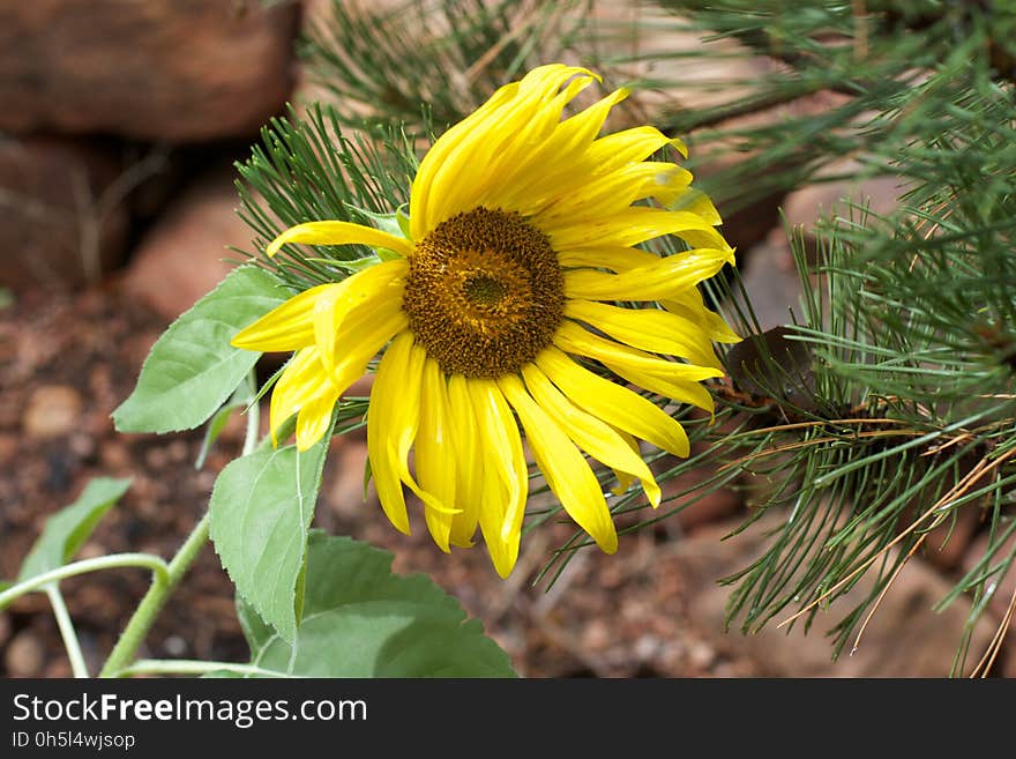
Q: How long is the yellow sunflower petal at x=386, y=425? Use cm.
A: About 4.9 cm.
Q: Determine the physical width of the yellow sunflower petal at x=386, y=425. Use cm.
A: About 1.2 cm.
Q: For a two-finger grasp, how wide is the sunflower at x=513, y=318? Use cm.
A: About 11.7 cm.
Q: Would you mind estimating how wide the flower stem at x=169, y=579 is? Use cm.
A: About 0.7 cm.
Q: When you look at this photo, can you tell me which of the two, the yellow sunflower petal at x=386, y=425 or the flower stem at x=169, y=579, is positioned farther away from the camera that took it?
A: The flower stem.
